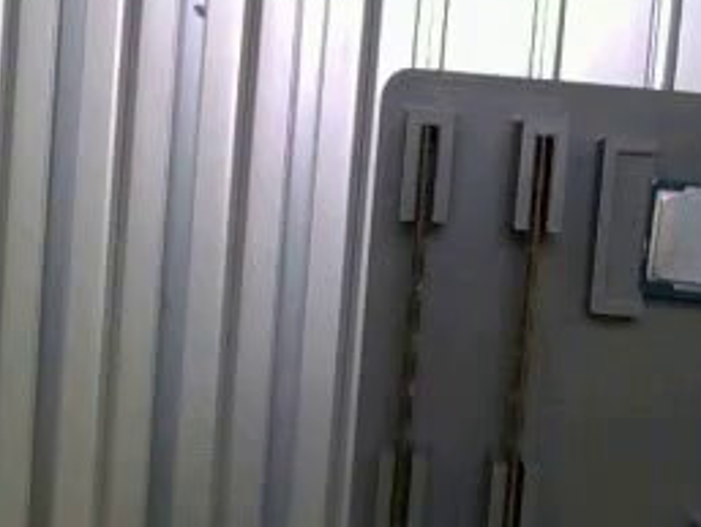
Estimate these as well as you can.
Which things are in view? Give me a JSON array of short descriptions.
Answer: ["grey board with a rounded corner and raised slots", "thin strip held on edge in slots", "second thin strip held on edge in slots", "silver-topped chip with a dark edge, partly out of frame", "pale ridged surface"]
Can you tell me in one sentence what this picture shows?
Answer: A grey board with raised slots holds two thin upright strips and, at the right edge, a silver-topped chip that looks like a CPU, all against a pale ridged surface.
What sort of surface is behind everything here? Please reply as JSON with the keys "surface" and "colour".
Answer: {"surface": "ridged or slatted, with long parallel lines", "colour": "white to light grey"}
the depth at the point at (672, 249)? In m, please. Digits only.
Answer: 0.341
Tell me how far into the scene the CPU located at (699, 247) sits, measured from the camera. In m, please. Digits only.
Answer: 0.340
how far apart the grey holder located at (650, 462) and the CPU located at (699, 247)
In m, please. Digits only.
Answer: 0.075
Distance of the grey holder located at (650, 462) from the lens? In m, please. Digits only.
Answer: 0.357
